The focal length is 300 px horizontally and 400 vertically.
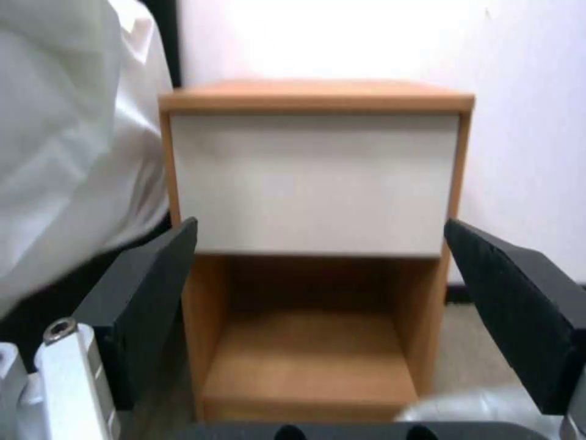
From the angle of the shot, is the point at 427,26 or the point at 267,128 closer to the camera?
the point at 267,128

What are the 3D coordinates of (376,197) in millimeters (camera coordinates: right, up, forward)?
(104, 20, 375)

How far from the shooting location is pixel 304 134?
35.9 centimetres

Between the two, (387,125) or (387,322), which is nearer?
(387,125)

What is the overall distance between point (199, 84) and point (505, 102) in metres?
0.666

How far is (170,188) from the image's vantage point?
0.388 m

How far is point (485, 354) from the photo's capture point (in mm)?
673

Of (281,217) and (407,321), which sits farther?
(407,321)

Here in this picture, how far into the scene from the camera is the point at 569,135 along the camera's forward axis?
0.653m

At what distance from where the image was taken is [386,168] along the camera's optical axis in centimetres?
36.5

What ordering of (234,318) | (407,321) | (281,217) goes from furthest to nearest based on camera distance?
(234,318)
(407,321)
(281,217)

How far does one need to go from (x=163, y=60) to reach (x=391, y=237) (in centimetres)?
46.6

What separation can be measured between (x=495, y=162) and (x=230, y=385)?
66.8cm

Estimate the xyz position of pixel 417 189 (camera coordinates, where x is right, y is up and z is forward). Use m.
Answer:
(0.153, 0.026, 0.371)

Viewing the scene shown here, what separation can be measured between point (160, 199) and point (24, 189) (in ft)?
0.834

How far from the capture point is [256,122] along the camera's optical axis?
358 millimetres

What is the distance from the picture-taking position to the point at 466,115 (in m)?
0.341

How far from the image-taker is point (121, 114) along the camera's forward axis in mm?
381

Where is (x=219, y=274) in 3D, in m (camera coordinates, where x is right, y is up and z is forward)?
(-0.146, -0.082, 0.586)

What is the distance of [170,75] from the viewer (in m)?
0.633

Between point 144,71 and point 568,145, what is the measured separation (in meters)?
0.858

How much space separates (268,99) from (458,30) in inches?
19.58

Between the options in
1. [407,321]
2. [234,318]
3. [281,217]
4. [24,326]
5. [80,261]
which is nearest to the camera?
[24,326]
